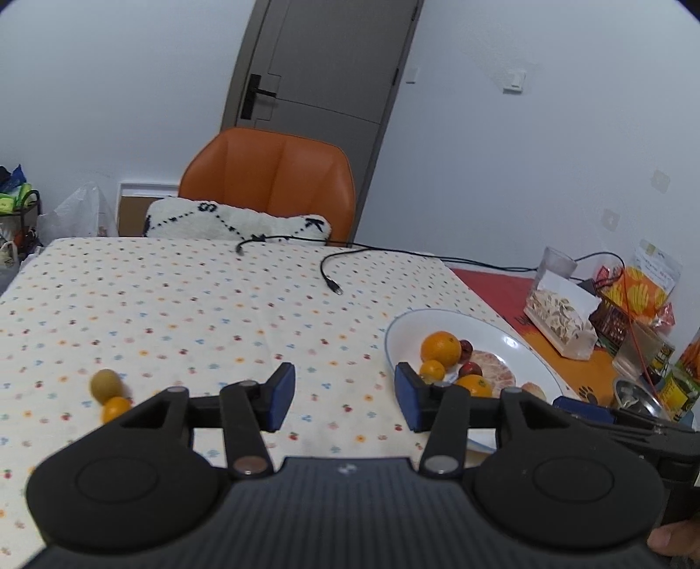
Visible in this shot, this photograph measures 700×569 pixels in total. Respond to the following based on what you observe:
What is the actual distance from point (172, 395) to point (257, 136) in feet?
2.963

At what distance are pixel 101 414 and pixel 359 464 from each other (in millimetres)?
225

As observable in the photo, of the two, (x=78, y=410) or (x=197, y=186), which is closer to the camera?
(x=78, y=410)

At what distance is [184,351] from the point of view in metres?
0.265

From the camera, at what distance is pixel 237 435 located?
71 millimetres

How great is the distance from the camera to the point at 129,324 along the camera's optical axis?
0.268 m

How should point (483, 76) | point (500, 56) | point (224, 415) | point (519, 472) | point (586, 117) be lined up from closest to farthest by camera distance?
point (519, 472) → point (224, 415) → point (586, 117) → point (500, 56) → point (483, 76)

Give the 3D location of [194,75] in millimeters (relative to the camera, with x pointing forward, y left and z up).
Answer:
(1175, 736, 1042)

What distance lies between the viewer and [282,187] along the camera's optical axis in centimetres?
86.1

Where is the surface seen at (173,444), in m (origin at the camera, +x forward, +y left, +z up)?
(0.060, 0.040, -0.034)

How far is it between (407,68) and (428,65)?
0.196 metres

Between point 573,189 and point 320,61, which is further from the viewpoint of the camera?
point 320,61

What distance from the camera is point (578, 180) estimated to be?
760 millimetres

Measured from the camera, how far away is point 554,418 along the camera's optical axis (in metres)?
0.076

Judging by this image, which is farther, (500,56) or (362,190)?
(362,190)

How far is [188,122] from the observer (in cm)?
129.9

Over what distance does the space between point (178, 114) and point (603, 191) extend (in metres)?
1.748

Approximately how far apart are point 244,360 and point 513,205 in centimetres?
104.4

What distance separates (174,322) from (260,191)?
647 mm

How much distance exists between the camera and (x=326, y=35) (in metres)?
1.289

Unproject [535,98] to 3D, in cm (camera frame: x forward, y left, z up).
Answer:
(85.4, -65.7, 68.1)

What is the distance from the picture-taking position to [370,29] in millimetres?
1338

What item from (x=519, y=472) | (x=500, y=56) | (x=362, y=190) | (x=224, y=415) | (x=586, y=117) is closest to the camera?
(x=519, y=472)
